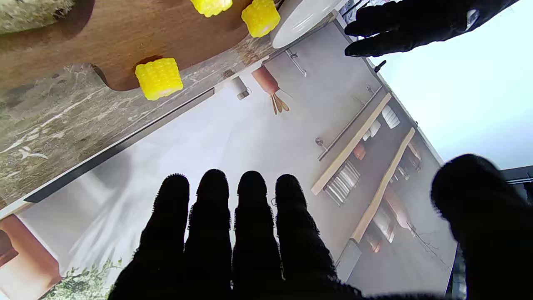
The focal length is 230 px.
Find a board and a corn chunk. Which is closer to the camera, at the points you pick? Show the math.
Board: pixel (115, 33), depth: about 18.5 cm
Corn chunk: pixel (156, 73), depth: about 24.9 cm
Depths: 18.5 < 24.9
Closer: board
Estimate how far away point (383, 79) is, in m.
1.069
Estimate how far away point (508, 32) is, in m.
0.812
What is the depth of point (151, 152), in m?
0.576
